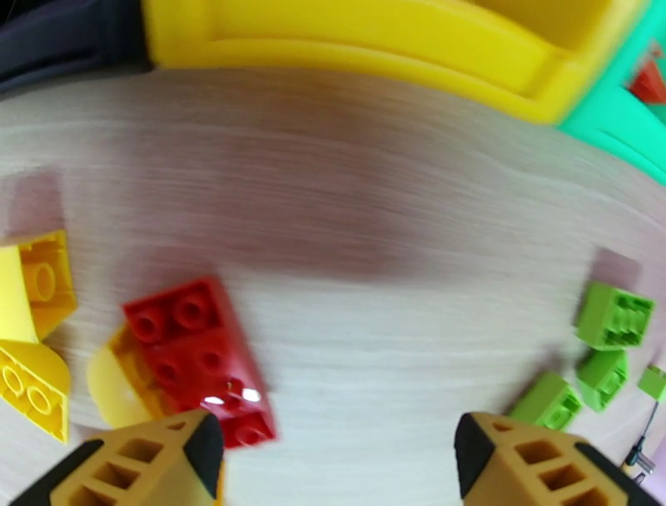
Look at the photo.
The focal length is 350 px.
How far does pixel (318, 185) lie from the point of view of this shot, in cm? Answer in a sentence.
Pixel (318, 185) lies at roughly 11.3 centimetres from the camera.
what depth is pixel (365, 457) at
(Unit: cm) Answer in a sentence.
Looking through the camera, pixel (365, 457) is about 14.4 centimetres away.
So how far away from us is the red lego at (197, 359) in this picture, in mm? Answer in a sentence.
The red lego at (197, 359) has a depth from the camera of 95 millimetres.
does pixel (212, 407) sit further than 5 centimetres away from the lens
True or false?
true
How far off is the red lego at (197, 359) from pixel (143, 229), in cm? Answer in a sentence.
The distance from pixel (143, 229) to the red lego at (197, 359) is 4.8 centimetres.
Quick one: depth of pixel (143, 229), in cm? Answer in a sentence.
The distance from the camera to pixel (143, 229) is 10.5 centimetres.
